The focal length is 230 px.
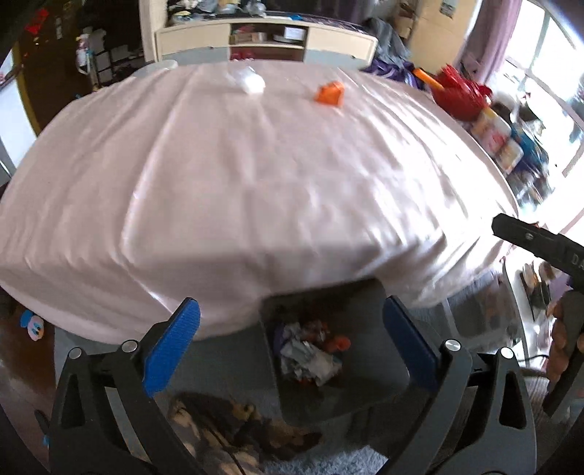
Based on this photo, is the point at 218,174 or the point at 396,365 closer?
the point at 218,174

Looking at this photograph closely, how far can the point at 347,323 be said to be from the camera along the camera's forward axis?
41.6 centimetres

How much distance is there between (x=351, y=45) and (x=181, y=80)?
1.361m

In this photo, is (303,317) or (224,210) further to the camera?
(303,317)

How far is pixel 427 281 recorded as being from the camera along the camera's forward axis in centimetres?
31.8

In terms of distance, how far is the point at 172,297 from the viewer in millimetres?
198

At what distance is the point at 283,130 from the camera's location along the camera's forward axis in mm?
247

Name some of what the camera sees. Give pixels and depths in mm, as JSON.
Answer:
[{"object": "grey carpet", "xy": [226, 369], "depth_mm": 409}]

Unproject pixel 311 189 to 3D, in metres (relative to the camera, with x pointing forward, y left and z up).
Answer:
(0.200, -0.018, 0.042)

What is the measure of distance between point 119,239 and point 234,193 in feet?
0.358

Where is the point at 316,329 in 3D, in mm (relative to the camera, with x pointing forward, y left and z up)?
(440, -51, -197)

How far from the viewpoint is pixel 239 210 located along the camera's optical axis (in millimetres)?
177

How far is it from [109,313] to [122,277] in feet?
0.409

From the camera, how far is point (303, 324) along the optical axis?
463 millimetres

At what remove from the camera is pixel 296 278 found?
8.39 inches

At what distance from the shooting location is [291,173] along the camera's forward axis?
0.684ft

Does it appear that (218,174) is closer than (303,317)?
Yes

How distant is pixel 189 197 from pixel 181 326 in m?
0.123
